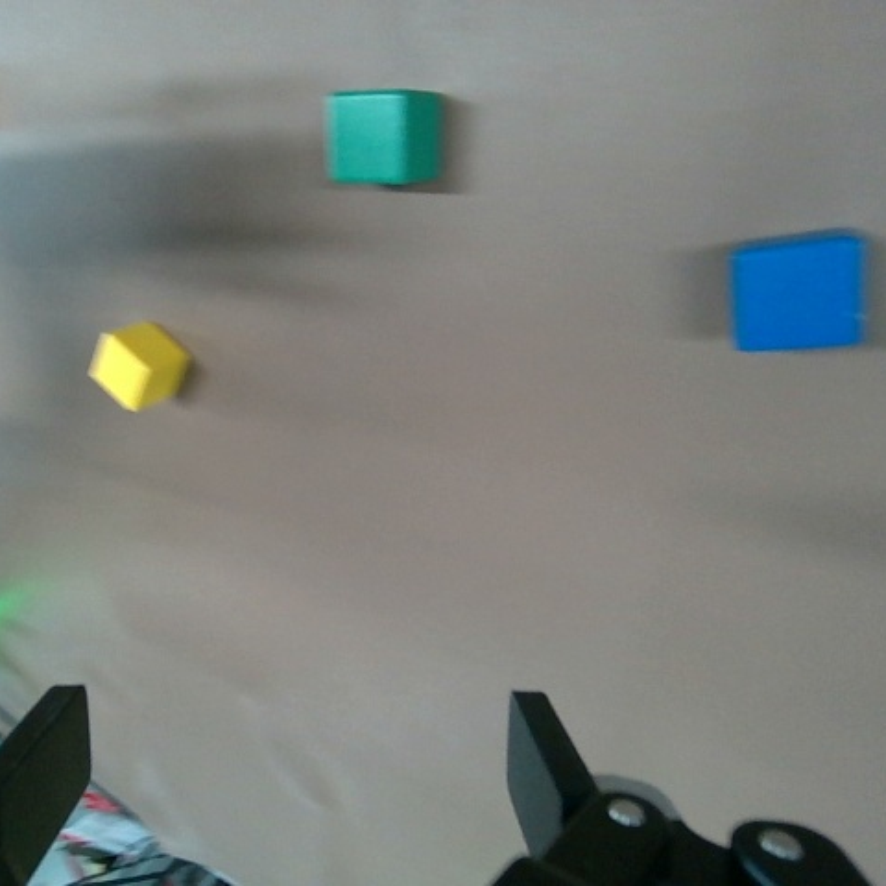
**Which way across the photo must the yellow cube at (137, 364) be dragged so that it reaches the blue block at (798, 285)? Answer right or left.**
Right.

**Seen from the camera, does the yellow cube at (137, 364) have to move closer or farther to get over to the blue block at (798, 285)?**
Closer.

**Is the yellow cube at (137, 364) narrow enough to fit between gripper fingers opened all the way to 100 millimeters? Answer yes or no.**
Yes.

